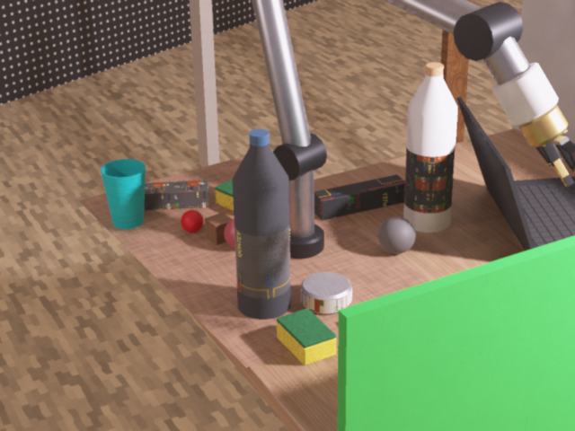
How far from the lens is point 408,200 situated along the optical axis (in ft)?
6.628

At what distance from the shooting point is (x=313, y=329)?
167.9 centimetres

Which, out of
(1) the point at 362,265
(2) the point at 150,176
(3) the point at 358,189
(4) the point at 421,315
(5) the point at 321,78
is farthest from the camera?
(5) the point at 321,78

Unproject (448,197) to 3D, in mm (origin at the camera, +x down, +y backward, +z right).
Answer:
(-34, -2008, 297)

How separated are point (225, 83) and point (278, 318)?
3339mm

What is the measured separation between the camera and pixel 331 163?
164.43 inches

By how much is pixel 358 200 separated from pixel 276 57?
0.387m

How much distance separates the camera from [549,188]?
215.1 cm

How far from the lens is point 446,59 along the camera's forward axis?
10.885ft

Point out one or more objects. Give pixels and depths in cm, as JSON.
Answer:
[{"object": "ball", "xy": [396, 235], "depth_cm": 191.4}, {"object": "box", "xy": [176, 195], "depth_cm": 211.0}]

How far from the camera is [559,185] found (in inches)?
85.13

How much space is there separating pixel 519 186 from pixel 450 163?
0.816 feet

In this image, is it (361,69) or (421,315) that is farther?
(361,69)

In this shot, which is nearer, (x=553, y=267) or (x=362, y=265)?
(x=553, y=267)

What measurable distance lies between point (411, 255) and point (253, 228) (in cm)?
37.8

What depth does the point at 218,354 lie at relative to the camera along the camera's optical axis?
3.073m

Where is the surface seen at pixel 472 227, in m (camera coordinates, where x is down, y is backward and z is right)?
(0.023, -2.039, 0.345)

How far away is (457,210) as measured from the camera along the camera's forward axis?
2100 millimetres
